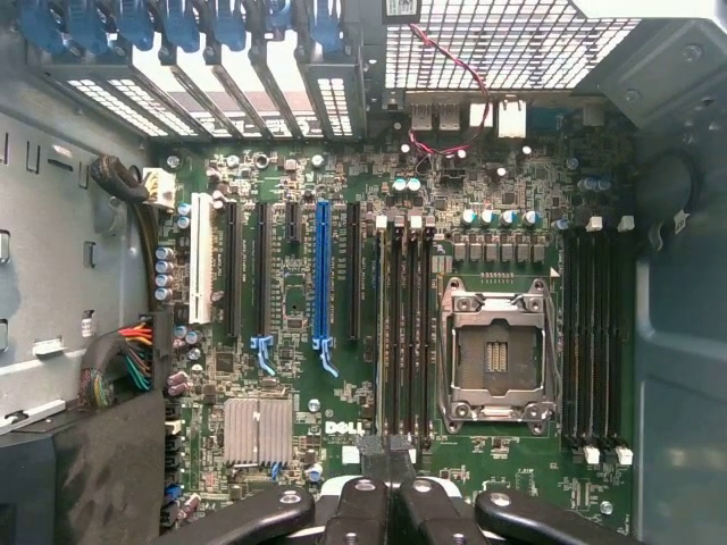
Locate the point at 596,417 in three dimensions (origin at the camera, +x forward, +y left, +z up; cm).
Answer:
(29.3, -15.5, -9.2)

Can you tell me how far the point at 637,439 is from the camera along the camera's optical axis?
0.954 ft

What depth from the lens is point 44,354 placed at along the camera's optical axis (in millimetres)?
216

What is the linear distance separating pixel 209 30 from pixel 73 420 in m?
0.19

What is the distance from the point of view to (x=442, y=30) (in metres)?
0.20

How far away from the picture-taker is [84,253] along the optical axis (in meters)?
0.25

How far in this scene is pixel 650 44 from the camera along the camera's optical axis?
204mm

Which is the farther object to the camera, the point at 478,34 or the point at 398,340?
the point at 398,340

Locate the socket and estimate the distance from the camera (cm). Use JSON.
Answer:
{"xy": [498, 352], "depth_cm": 29.7}

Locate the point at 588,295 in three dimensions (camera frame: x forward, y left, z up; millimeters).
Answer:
(296, -151, -12)

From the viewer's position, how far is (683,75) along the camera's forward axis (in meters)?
0.20

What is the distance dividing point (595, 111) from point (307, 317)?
0.744ft

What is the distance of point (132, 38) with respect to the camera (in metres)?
0.19

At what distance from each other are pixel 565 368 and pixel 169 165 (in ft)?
0.99

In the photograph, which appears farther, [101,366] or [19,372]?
[101,366]

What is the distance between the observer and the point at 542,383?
0.962 ft

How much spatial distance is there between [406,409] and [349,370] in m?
0.05
